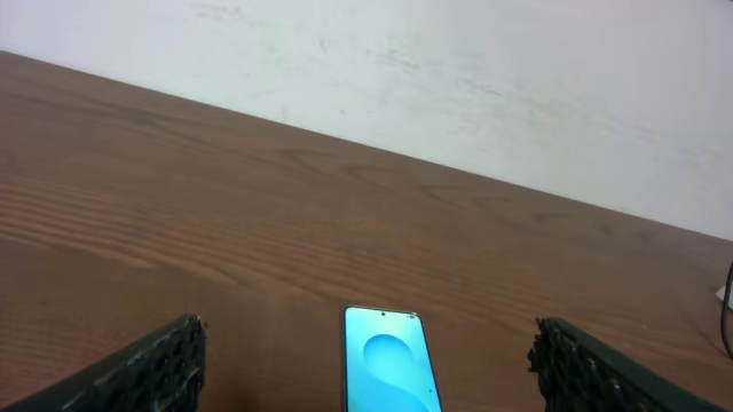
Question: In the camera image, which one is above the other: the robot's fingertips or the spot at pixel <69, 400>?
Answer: The robot's fingertips appear above the spot at pixel <69, 400> in the camera image.

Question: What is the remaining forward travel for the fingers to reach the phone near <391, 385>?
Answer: The phone near <391, 385> is 0.107 m ahead.

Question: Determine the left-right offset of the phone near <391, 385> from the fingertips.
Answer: Around 0.015 m to the right.

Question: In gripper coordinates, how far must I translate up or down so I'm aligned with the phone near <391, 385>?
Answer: It's 0.153 m down in the gripper's frame.

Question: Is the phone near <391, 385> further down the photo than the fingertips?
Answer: Yes.

